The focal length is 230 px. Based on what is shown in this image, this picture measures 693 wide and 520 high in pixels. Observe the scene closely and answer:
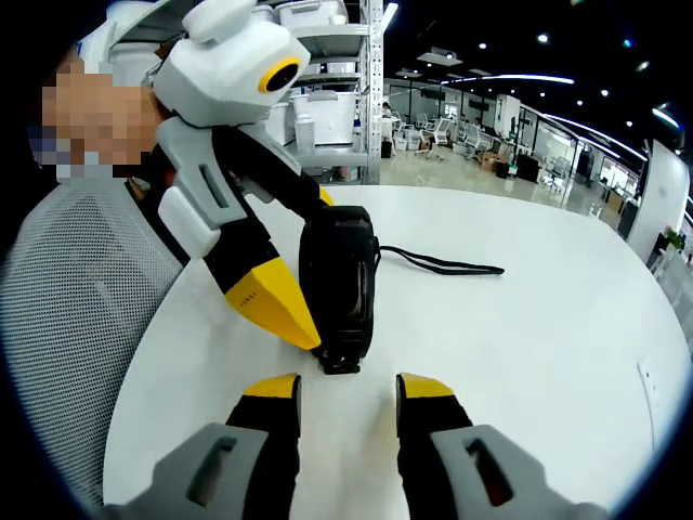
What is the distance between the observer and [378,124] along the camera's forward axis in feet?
2.430

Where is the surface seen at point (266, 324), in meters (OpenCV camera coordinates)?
(-0.037, 0.025, 0.094)

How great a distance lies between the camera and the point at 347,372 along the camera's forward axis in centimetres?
14.0

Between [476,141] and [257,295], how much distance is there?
201.80 inches

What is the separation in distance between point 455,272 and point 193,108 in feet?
0.816

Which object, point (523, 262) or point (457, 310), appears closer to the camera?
point (457, 310)

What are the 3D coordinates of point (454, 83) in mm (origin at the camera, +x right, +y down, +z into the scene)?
(2558, -4539, 3872)

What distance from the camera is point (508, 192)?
2.692m

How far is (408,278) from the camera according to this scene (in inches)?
8.53

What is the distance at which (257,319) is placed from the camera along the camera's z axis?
0.303 feet

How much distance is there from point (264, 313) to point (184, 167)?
0.073 metres

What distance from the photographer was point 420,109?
176.13 inches

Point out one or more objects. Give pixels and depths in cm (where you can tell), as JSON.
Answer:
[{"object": "black tape measure", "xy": [339, 271], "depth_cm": 12.1}, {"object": "grey mesh chair", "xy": [65, 314]}]

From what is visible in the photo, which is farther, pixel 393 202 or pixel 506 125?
pixel 506 125

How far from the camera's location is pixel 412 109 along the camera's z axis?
4.513 meters

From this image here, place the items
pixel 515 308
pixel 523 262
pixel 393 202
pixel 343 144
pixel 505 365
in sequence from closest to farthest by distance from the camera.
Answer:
pixel 505 365 < pixel 515 308 < pixel 523 262 < pixel 393 202 < pixel 343 144

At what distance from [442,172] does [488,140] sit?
1.835 metres

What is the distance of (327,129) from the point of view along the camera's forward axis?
899 millimetres
